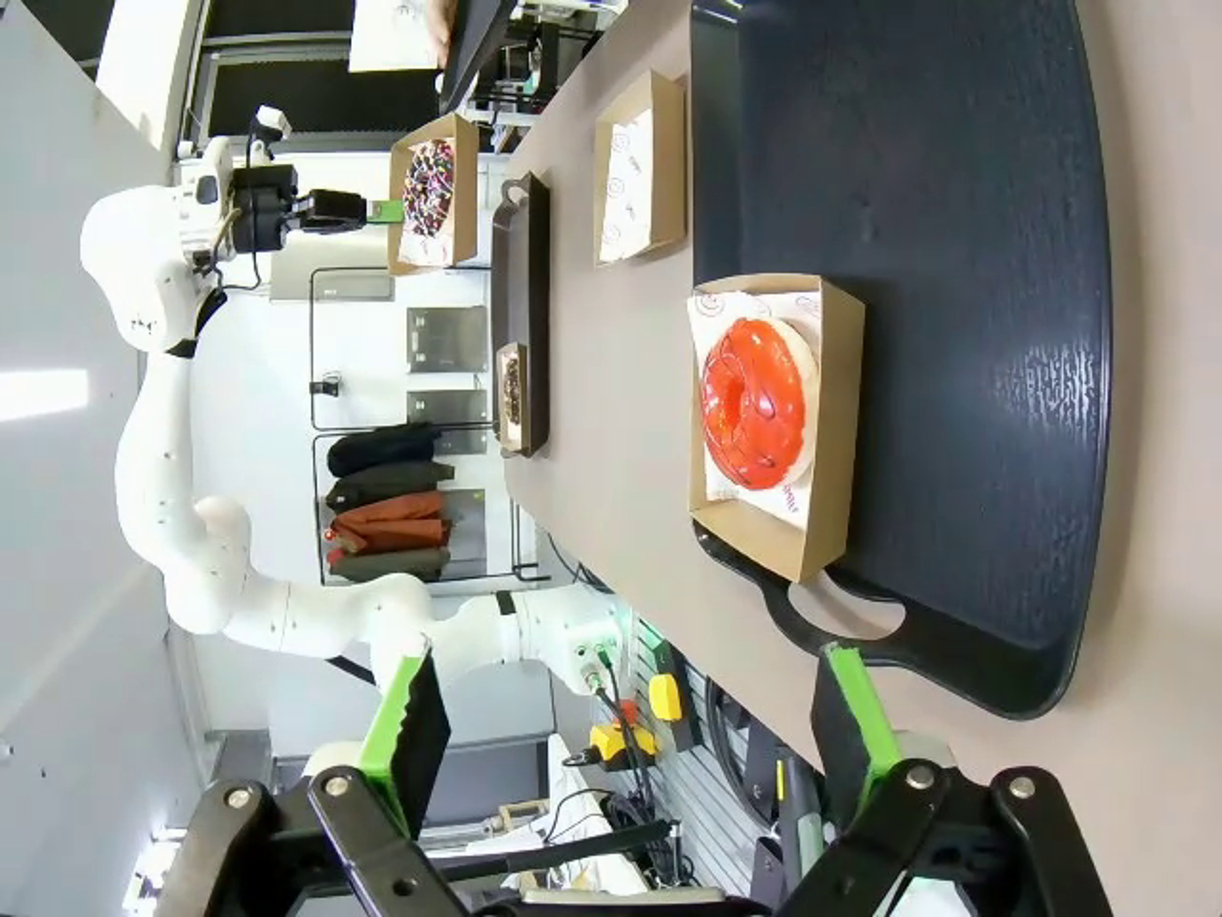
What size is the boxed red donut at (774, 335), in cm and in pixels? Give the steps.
Actual size ≈ 15.1 cm
Edge pixels: (763, 565), (777, 274)
Size in pixels = √((777 − 763)² + (565 − 274)²) = 291 px
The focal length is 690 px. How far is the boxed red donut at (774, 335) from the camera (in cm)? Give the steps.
Depth = focal length × actual size / size in pixels = 690 × 15.1 / 291 = 35.8 cm
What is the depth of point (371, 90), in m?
3.988
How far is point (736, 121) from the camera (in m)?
0.403
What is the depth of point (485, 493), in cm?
446.5
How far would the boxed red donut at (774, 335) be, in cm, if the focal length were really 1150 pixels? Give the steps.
Depth = focal length × actual size / size in pixels = 1150 × 15.1 / 291 = 59.7 cm
